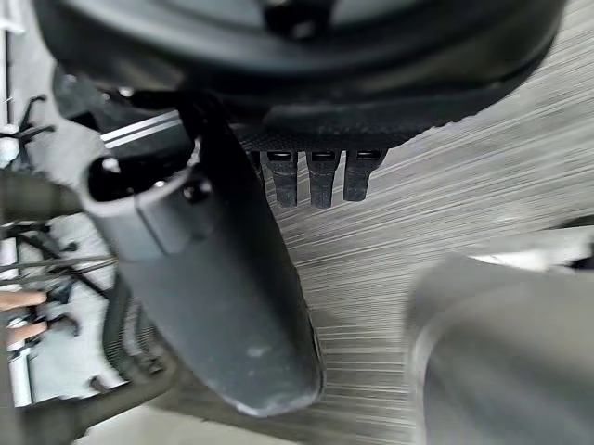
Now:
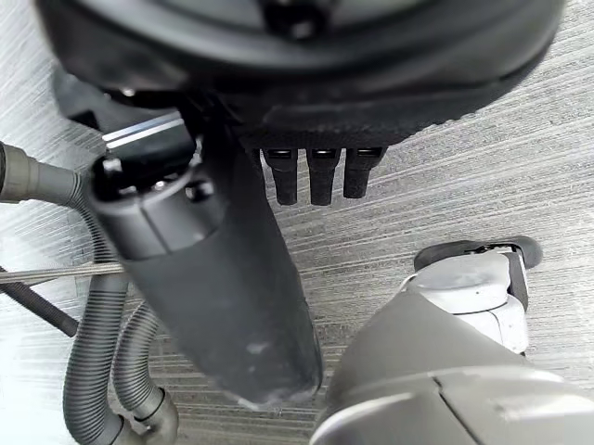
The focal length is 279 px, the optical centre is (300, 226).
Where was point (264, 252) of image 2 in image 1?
on the gripper
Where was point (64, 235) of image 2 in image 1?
hidden
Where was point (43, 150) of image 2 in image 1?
hidden
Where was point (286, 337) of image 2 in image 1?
on the gripper
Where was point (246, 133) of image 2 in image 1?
on the gripper
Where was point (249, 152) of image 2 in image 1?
on the gripper
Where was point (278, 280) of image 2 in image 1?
on the gripper
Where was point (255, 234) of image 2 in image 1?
on the gripper
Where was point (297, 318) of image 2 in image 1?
on the gripper
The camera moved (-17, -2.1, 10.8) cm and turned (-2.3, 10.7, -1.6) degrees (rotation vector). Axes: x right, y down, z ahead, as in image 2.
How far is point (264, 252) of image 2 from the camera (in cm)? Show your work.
In image 1: it moves with the camera, so can't triangulate
Estimated depth ≈ 6.3 cm
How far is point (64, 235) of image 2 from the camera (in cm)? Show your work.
In image 1: hidden, so can't triangulate
Estimated depth ≈ 94.4 cm
